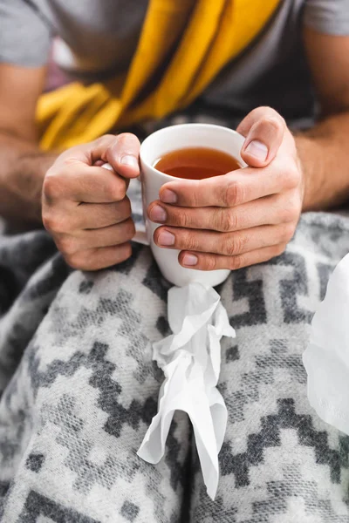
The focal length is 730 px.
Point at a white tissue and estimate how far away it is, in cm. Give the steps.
Pixel: (191, 377)
Edges: (195, 283), (208, 494)
Span in the image = √((208 - 195)² + (494 - 283)²) = 211 px
True span ≈ 15.5 cm
Distance from the camera = focal length · true span / span in the image = 730 · 15.5 / 211 = 53.6 cm
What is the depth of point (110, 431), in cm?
51.7
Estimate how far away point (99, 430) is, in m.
0.515
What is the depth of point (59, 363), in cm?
54.1
